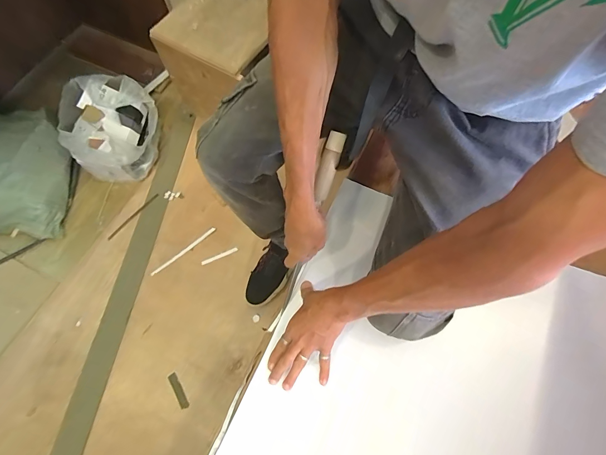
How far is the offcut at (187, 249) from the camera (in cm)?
104.5
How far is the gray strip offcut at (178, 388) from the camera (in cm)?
89.4
